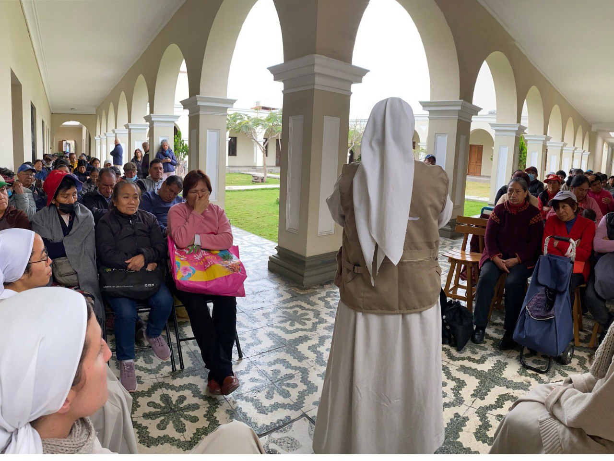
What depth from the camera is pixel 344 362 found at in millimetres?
2180

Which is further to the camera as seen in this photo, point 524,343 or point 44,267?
point 524,343

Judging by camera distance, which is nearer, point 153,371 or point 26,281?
point 26,281

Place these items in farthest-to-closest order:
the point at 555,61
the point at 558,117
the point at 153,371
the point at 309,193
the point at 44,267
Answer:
1. the point at 558,117
2. the point at 555,61
3. the point at 309,193
4. the point at 153,371
5. the point at 44,267

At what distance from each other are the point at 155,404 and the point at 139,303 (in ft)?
2.65

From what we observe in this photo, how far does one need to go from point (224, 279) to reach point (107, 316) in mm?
1592

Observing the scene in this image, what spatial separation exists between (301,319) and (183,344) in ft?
3.90

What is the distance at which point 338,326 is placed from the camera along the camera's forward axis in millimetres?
2252

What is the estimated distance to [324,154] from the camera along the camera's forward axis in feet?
18.0

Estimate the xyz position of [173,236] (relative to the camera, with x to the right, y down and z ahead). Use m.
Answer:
(-1.05, 0.04, 3.34)

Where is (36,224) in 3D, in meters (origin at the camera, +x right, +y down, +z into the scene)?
(-2.00, -0.05, 3.16)

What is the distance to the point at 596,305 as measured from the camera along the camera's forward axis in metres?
3.86

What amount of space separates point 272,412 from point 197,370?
812 millimetres

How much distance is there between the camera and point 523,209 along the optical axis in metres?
4.02

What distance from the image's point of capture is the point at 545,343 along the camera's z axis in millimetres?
3377

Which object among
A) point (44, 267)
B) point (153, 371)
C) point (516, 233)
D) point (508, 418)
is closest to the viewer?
point (508, 418)

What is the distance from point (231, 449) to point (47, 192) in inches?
108

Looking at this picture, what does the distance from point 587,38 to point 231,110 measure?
970 inches

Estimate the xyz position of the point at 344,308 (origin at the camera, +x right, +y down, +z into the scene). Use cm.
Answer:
(20, 41, 223)

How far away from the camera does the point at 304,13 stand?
5324mm

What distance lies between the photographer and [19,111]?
8742 millimetres

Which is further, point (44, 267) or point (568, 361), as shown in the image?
point (568, 361)

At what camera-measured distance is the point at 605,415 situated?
5.26 ft
